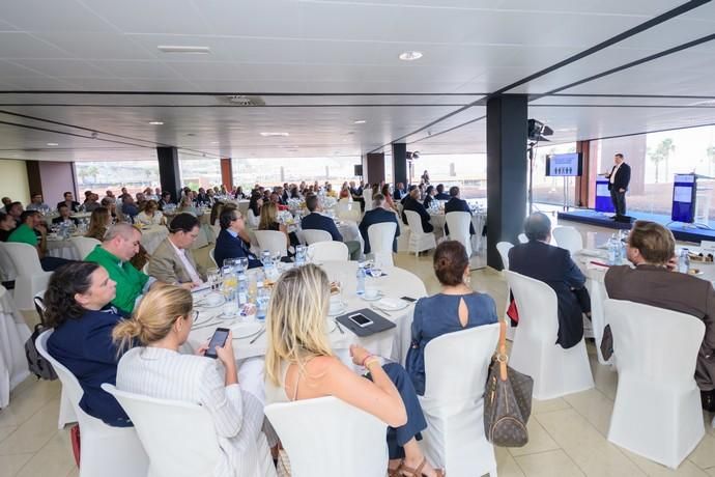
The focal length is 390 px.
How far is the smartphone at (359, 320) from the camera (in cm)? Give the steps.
Edge pixels: (348, 317), (373, 323)
True span across the view ~ 14.4 cm
Span in pixels = sqrt((373 - 348)**2 + (323 - 317)**2) = 26 px
Distance = focal length * true span / span in pixels = 390 * 14.4 / 26 = 216.0 cm
